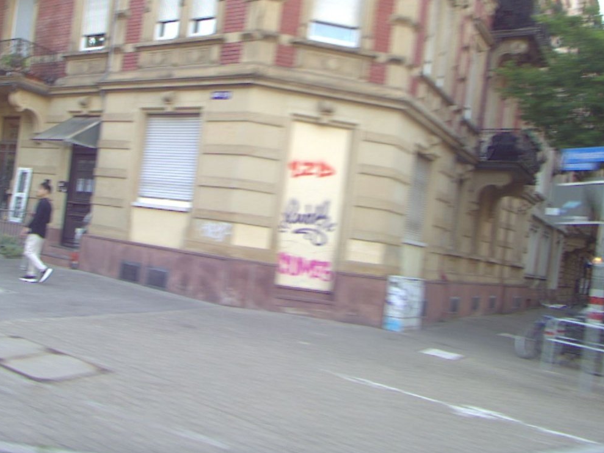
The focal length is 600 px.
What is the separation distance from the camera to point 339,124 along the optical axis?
12.2m

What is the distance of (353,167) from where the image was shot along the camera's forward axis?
1225 centimetres

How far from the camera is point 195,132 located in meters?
12.5

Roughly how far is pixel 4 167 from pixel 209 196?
7.31 metres

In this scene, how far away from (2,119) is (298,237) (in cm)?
957

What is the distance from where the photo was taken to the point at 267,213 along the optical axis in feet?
38.5

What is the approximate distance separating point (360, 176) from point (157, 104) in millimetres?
4542

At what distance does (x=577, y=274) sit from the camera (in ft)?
147

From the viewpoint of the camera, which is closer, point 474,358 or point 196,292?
point 474,358

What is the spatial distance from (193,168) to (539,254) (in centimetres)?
2236

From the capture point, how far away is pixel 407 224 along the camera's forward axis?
14148 mm

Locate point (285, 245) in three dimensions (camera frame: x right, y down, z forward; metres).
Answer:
(-0.34, 0.37, 12.04)

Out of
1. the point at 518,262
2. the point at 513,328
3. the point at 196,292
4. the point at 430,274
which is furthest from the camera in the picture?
the point at 518,262

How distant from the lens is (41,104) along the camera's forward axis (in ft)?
48.0

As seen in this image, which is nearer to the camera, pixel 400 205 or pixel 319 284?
pixel 319 284

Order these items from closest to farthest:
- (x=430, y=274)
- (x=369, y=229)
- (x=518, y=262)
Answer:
(x=369, y=229)
(x=430, y=274)
(x=518, y=262)

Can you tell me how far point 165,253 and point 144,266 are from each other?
62 centimetres

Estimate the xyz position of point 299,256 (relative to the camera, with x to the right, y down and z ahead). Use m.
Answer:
(-0.07, 0.57, 12.13)

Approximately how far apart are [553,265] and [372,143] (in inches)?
956

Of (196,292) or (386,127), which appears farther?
(386,127)

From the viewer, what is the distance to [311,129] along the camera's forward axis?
12166mm

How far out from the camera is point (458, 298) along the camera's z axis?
17598mm

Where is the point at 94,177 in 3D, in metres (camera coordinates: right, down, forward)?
(-4.78, -1.09, 13.44)
